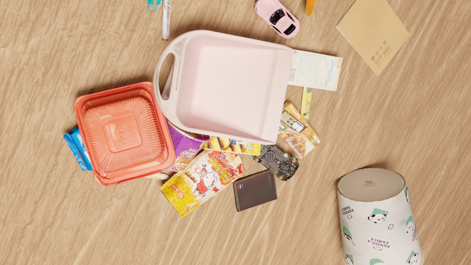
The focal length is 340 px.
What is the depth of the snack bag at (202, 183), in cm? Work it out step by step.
Opposite edges: (169, 201), (238, 154)
Physical span ≈ 20.6 cm
Span in the image = √((238 − 169)² + (201 − 154)²) = 83 px
Distance = focal length × physical span ÷ span in the image = 340 × 20.6 ÷ 83 = 84.4 cm
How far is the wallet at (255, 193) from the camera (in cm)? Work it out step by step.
Opposite edges: (234, 197), (275, 183)
Physical span ≈ 11.6 cm
Span in the image = √((275 − 234)² + (197 − 183)²) = 43 px
Distance = focal length × physical span ÷ span in the image = 340 × 11.6 ÷ 43 = 91.7 cm
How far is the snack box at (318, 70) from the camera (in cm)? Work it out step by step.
Opposite edges: (291, 66), (339, 74)
Physical span ≈ 12.3 cm
Span in the image = √((339 − 291)² + (74 − 66)²) = 49 px
Distance = focal length × physical span ÷ span in the image = 340 × 12.3 ÷ 49 = 85.3 cm
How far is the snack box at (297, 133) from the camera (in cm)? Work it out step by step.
Opposite edges: (284, 102), (317, 144)
Physical span ≈ 14.1 cm
Span in the image = √((317 − 284)² + (144 − 102)²) = 53 px
Distance = focal length × physical span ÷ span in the image = 340 × 14.1 ÷ 53 = 90.5 cm
